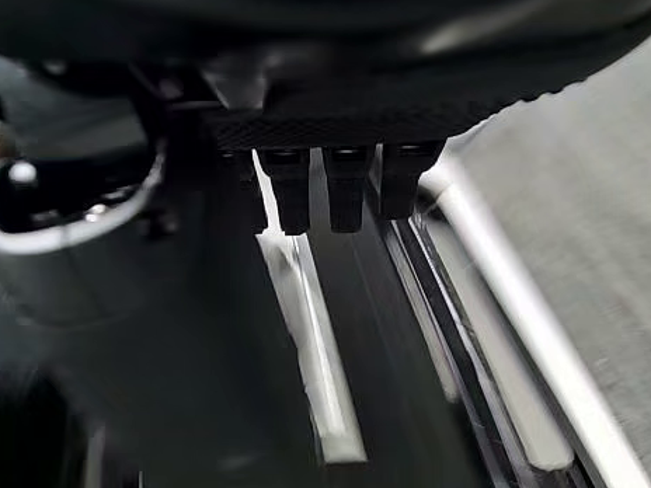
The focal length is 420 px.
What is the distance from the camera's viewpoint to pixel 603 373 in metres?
0.565

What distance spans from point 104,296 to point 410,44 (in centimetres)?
4.9

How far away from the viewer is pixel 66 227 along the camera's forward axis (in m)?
0.051

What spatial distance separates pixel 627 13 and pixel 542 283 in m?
0.667

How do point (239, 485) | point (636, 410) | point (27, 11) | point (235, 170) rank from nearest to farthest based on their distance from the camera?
point (27, 11) → point (235, 170) → point (239, 485) → point (636, 410)

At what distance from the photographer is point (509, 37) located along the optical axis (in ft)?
0.164

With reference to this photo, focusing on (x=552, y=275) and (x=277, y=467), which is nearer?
(x=277, y=467)

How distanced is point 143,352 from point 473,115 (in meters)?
0.062

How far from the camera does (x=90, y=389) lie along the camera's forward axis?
2.69 inches

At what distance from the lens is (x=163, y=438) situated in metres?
0.084

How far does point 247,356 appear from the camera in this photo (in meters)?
0.078

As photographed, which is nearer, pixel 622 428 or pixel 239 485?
pixel 239 485

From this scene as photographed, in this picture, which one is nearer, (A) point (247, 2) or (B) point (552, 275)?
(A) point (247, 2)

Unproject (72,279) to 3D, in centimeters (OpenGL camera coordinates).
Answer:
(-3.2, -0.5, -5.3)

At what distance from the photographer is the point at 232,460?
99mm

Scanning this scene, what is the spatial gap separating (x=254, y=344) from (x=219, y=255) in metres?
0.022

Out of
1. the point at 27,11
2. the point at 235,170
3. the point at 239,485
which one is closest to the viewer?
the point at 27,11

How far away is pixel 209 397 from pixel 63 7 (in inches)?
2.52

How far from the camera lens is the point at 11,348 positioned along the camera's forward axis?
0.218m

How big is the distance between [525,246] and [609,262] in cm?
11.7

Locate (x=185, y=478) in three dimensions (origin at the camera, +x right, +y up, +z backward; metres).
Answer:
(-0.033, -0.056, -0.098)

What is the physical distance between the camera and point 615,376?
554mm

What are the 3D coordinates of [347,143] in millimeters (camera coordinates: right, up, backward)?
(4, 18, -79)
